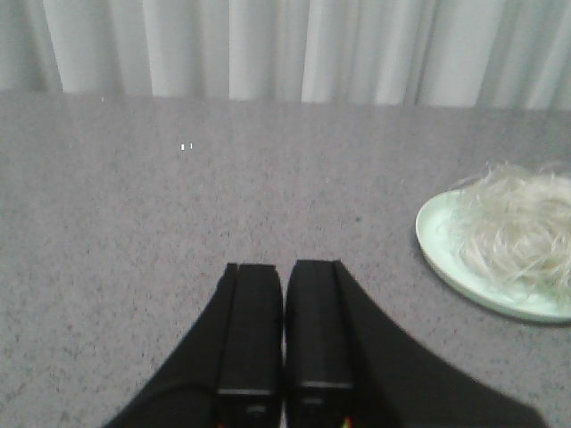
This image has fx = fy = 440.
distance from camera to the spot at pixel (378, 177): 55 centimeters
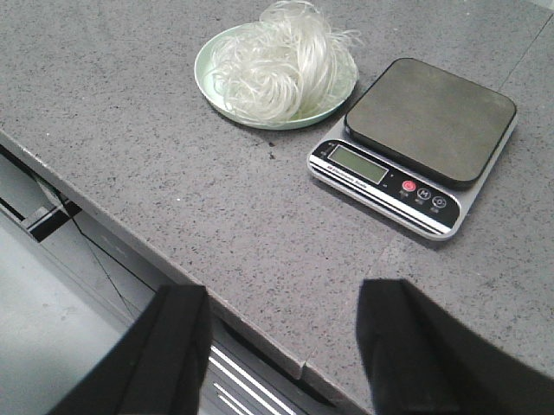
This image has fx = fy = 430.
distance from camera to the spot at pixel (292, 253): 37 centimeters
